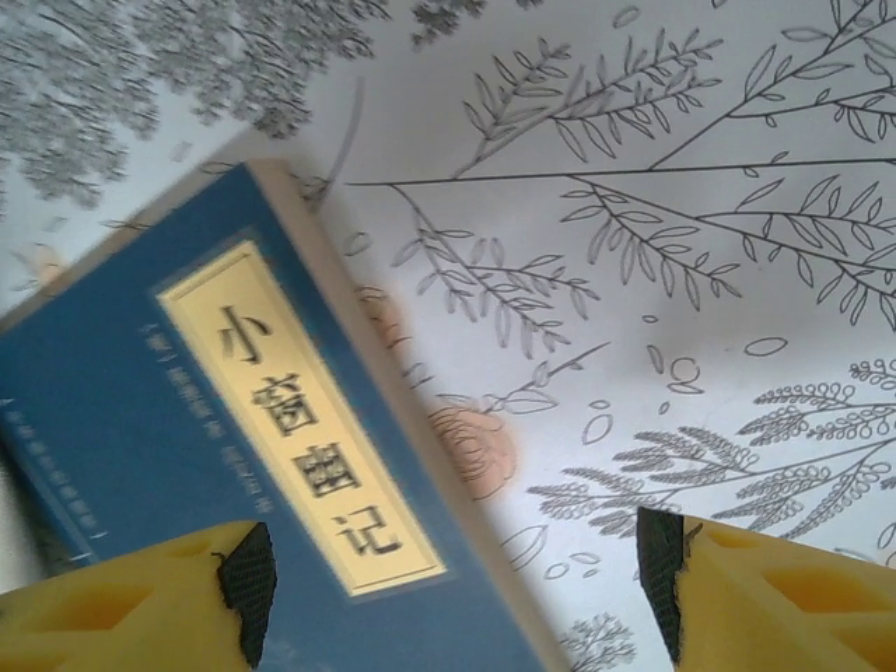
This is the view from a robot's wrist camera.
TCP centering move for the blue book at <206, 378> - Left: 61 millimetres, then up: 6 millimetres
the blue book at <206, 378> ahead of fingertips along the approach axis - 48 millimetres
